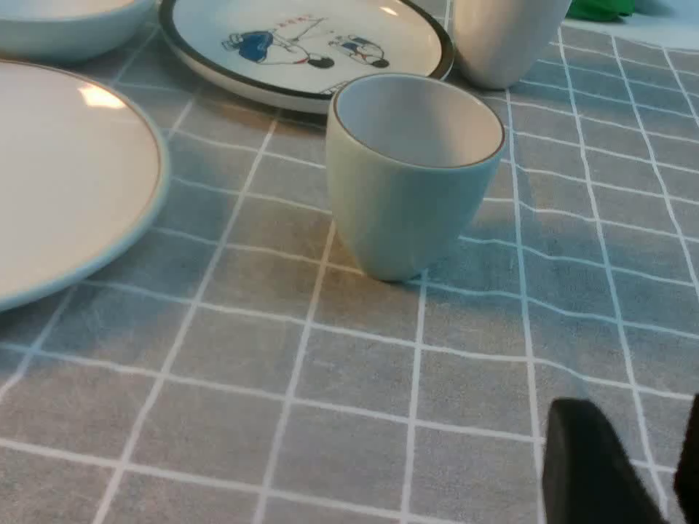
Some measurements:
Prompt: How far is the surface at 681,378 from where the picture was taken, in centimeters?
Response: about 28.3 centimeters

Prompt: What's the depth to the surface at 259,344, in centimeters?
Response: about 27.1 centimeters

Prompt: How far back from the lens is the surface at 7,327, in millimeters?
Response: about 265 millimeters

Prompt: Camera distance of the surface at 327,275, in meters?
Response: about 0.305 meters

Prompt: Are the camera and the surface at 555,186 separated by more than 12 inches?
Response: yes

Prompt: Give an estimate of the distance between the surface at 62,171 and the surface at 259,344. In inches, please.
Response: about 5.3 inches

